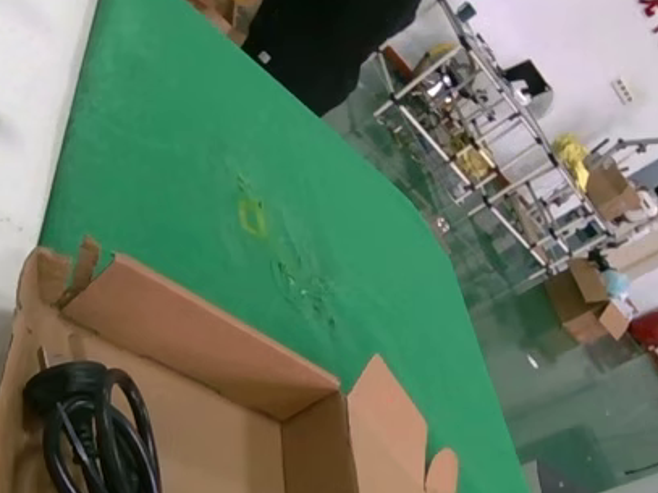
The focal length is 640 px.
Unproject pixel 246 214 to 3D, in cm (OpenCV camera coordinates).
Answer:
(-7.1, -2.7, 54.0)

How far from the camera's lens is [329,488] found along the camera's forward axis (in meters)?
0.367

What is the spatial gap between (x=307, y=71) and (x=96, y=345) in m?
1.962

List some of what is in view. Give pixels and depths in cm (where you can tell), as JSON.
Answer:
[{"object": "box", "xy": [227, 335], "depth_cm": 34.5}, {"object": "cord", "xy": [110, 469]}]

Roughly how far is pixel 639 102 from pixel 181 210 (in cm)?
578.1

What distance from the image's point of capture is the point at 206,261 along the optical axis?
0.456 metres

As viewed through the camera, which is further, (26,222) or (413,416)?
(413,416)

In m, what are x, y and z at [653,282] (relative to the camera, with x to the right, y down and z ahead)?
(3.118, 0.360, 6.436)

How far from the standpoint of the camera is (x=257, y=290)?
488 millimetres

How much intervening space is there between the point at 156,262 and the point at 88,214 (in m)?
0.054

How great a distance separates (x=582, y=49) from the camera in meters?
5.219

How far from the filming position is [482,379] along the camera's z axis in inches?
30.44

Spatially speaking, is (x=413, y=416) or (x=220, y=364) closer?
(x=220, y=364)

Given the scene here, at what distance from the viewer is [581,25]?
16.774 feet

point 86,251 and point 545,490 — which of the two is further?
point 545,490

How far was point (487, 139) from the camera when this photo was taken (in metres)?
4.997

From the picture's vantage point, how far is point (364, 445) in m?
0.401

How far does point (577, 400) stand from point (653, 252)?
271.2 cm
